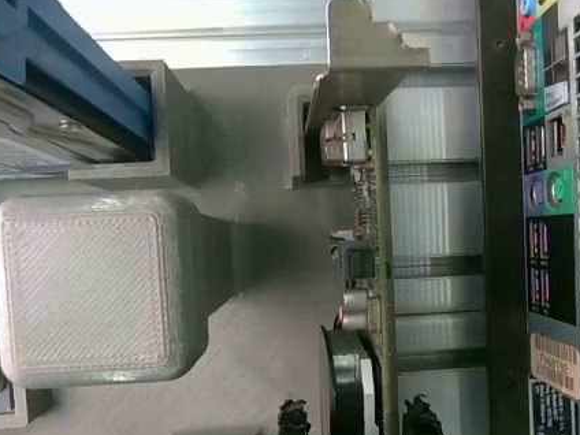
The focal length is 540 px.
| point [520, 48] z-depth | 19.8 centimeters |
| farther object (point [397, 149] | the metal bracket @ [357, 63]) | point [397, 149] |
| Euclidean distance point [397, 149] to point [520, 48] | 6.0 centimeters |
